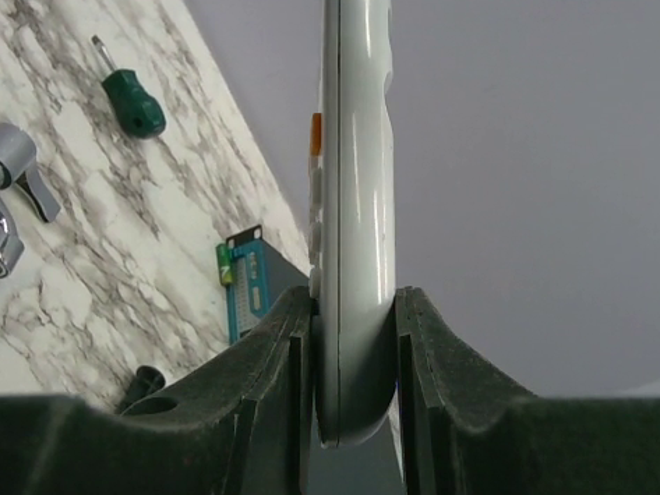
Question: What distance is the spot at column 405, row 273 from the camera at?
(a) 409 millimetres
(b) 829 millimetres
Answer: (b) 829 millimetres

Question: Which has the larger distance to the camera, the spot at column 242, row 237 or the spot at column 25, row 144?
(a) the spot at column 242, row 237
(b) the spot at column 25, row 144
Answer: (a) the spot at column 242, row 237

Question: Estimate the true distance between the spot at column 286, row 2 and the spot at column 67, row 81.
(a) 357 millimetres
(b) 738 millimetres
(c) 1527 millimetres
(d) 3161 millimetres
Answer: (a) 357 millimetres

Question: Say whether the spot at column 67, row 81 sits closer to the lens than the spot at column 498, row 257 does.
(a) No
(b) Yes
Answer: (b) Yes

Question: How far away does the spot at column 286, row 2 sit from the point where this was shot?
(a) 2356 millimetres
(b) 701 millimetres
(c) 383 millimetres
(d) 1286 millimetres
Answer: (b) 701 millimetres

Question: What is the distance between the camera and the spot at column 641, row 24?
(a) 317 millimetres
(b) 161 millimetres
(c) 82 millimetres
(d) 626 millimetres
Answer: (d) 626 millimetres

